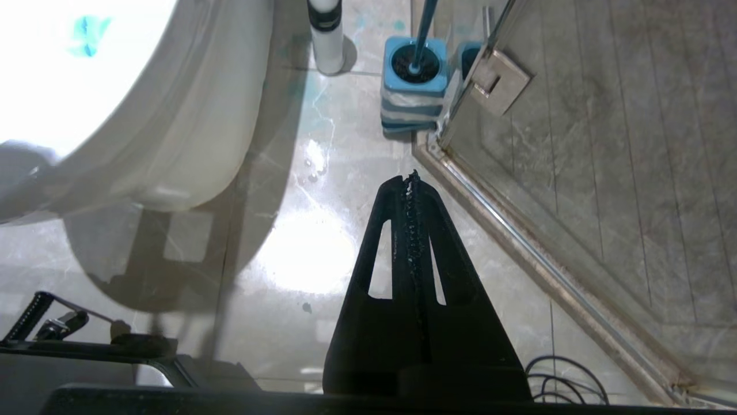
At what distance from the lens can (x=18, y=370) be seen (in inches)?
14.90

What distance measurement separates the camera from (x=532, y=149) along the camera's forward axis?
1.638 feet

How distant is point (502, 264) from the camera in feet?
2.222

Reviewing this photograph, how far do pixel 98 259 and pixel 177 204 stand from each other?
0.185m

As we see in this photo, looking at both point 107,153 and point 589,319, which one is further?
point 589,319

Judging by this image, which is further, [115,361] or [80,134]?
[115,361]

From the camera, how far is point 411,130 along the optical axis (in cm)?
70.5

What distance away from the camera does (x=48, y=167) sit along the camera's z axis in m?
0.253

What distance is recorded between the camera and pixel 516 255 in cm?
66.6

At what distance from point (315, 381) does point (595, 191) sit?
50.5 cm

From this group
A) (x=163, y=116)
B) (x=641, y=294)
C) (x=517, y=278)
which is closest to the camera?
(x=163, y=116)

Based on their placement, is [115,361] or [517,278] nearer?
[115,361]

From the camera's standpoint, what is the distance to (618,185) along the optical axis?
45.2cm

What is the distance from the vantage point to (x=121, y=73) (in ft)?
0.884

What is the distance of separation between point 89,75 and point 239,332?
1.548ft

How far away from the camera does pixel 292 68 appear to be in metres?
0.769

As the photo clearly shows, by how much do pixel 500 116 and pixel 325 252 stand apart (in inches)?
14.53

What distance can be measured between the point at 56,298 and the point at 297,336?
0.414 meters

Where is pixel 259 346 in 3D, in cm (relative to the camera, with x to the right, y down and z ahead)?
(-18.9, 22.8, 62.7)

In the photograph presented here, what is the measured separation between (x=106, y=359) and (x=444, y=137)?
1.802 ft

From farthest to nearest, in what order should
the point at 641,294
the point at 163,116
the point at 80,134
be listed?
the point at 641,294 → the point at 163,116 → the point at 80,134

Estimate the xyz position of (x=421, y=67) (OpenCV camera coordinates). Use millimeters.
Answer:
(78, -231, 602)

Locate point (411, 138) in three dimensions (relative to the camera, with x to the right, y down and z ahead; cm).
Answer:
(7.7, -14.2, 73.9)
